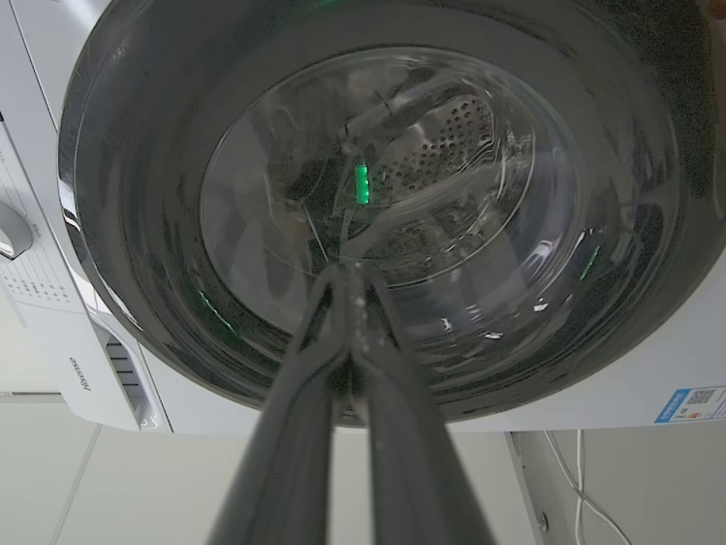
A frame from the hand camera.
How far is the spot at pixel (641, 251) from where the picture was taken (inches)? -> 15.1 inches.
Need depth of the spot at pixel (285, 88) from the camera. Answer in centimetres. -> 30.8 centimetres.
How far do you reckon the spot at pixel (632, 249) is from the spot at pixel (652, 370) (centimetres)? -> 23.7 centimetres.
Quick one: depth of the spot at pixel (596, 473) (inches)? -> 41.9 inches.
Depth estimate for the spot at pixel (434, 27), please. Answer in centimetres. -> 27.2 centimetres.
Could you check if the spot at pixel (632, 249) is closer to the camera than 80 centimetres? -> Yes.
